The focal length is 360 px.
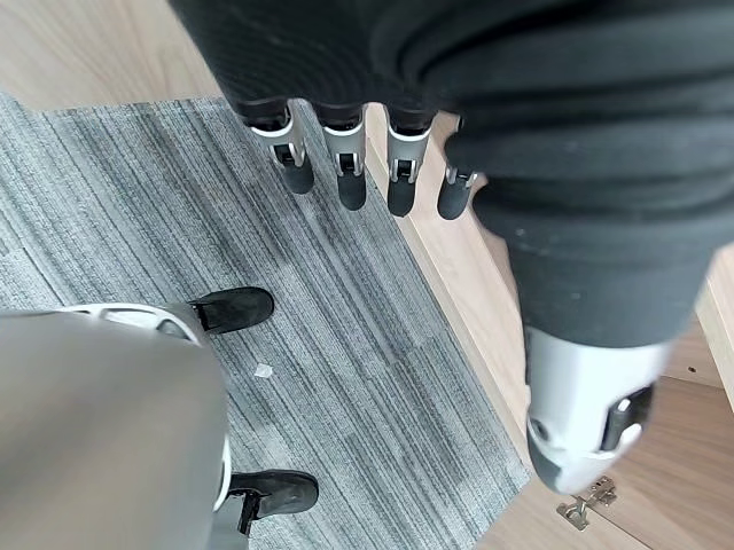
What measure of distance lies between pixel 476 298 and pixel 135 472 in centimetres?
50.8

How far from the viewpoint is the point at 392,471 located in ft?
2.042

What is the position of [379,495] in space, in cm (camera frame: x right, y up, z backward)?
(0.7, -34.6, -61.8)

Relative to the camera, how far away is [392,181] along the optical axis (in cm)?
16.7

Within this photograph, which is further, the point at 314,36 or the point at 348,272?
the point at 348,272

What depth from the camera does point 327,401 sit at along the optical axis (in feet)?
1.931

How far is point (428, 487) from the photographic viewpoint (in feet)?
2.102

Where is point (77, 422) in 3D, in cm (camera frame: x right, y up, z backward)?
(-11.7, -5.0, -14.2)

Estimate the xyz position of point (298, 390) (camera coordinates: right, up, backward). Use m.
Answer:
(-0.122, -0.154, -0.576)

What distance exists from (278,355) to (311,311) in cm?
8.7

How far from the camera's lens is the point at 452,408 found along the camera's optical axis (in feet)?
2.124

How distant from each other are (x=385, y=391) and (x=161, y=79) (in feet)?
1.767

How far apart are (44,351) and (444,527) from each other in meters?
0.689

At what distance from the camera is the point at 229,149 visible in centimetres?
53.5

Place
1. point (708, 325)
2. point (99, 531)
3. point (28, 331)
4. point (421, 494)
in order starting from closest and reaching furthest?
1. point (99, 531)
2. point (28, 331)
3. point (708, 325)
4. point (421, 494)

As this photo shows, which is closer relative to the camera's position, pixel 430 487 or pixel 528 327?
pixel 528 327

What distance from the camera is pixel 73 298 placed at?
49.2 cm

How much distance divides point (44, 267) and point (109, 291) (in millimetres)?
83

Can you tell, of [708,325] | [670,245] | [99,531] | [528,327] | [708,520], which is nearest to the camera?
[670,245]

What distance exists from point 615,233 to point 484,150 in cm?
2.1

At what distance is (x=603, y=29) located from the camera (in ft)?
0.121

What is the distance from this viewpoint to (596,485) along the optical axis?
0.553 m

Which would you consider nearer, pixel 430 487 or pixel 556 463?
pixel 556 463
